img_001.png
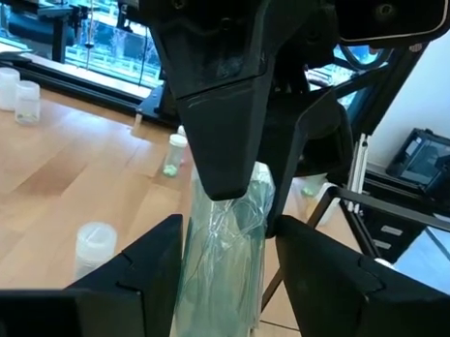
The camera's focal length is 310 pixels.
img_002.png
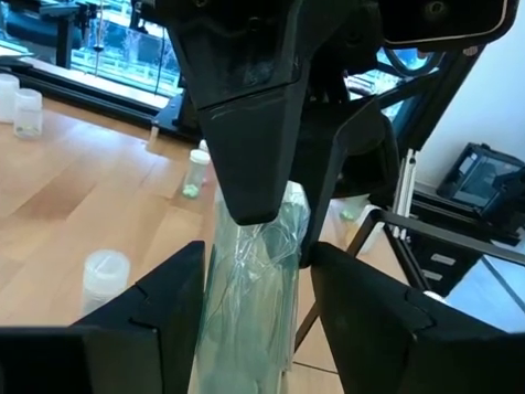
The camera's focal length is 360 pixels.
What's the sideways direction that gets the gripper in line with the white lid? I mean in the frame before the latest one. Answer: left
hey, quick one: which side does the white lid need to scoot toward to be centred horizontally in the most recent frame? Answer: right
